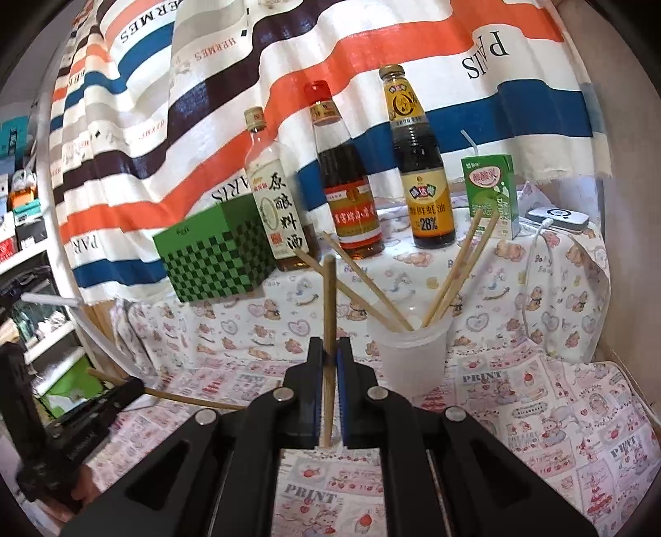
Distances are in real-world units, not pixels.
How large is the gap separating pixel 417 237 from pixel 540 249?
0.576ft

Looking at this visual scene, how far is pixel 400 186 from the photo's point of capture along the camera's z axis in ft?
1.033

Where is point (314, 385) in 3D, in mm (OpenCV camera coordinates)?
(-5, 37, 82)

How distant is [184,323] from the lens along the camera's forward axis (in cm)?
44.3

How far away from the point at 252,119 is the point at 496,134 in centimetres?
34.5

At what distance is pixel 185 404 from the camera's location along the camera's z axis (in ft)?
1.124

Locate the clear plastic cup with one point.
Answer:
(413,355)

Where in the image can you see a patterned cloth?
(537, 413)

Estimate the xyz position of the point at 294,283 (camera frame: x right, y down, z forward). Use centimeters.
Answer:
(-4.7, 0.6, 34.8)

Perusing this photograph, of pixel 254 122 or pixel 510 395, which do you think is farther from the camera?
pixel 254 122

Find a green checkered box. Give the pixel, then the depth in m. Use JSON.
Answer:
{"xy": [211, 256], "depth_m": 0.336}

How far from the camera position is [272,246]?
36.9cm

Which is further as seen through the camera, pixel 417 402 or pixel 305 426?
pixel 417 402

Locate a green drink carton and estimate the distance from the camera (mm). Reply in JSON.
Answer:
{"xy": [492, 190], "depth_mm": 254}

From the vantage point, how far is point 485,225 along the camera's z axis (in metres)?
0.283

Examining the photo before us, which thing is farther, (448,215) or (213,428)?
(448,215)

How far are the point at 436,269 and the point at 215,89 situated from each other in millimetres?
448

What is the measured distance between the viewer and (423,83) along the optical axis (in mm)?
244

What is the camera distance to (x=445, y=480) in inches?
1.71

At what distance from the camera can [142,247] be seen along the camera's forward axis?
0.415 metres

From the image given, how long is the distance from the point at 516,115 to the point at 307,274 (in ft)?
1.099
